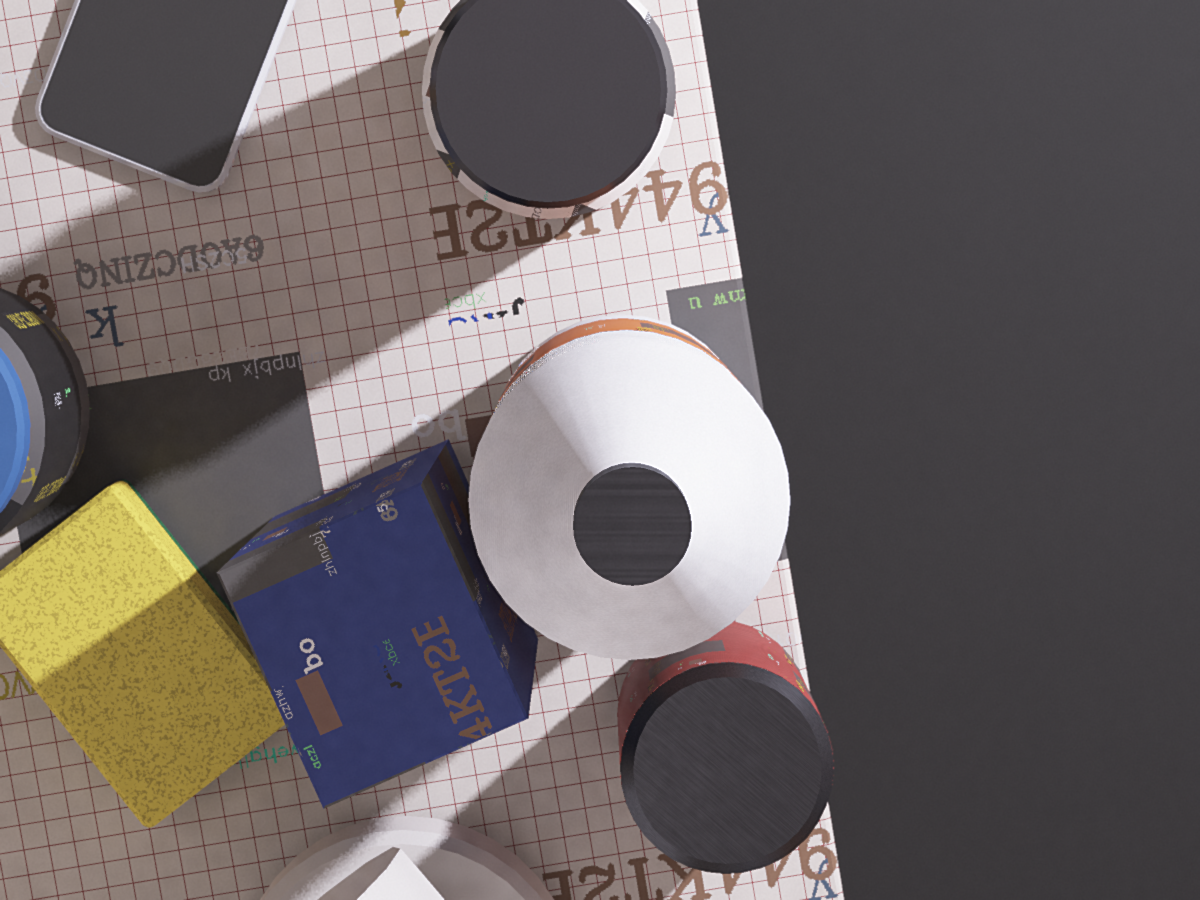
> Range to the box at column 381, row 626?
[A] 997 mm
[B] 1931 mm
A
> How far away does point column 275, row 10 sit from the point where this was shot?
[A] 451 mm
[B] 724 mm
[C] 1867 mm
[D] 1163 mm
D
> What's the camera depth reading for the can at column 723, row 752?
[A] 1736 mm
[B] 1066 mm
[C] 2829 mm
B
